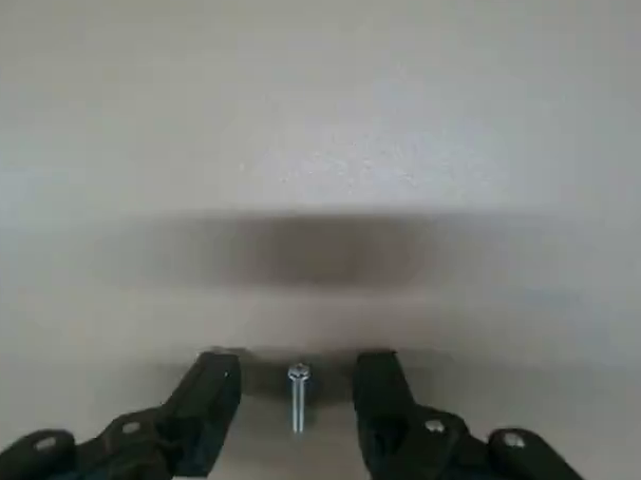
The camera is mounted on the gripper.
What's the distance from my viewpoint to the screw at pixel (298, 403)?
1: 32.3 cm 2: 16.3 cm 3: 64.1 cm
2
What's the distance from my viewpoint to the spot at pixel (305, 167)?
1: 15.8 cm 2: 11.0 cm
1
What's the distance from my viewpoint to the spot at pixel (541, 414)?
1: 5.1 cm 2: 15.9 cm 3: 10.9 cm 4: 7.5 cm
2
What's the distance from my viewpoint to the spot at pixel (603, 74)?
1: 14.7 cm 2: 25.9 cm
1
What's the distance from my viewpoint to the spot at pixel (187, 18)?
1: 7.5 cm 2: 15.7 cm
2
